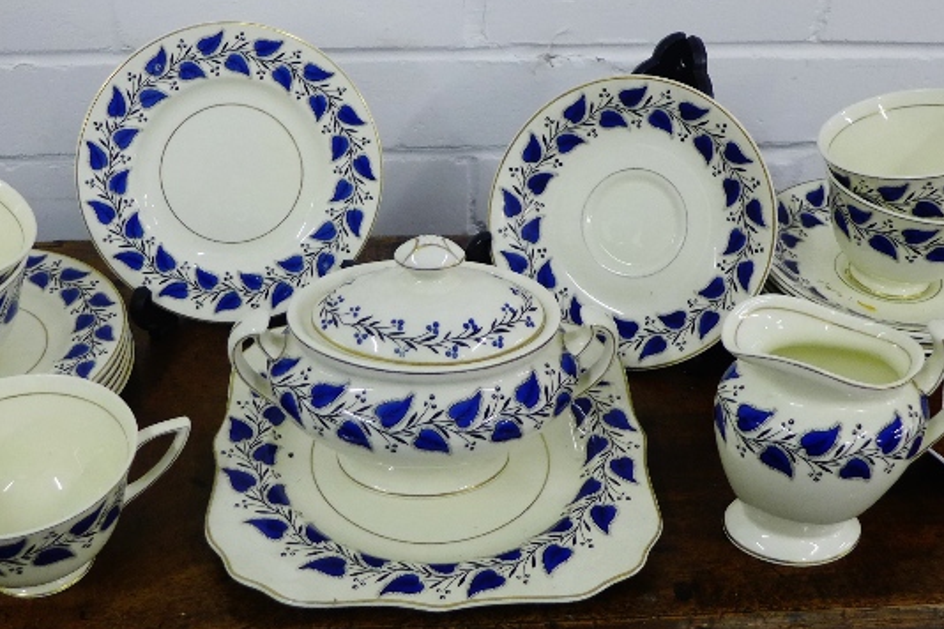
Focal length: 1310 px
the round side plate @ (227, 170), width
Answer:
16.6 centimetres
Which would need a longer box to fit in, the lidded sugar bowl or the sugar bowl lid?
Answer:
the lidded sugar bowl
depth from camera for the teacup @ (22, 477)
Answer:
60.7 centimetres
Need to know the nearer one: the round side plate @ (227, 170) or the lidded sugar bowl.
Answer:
the lidded sugar bowl
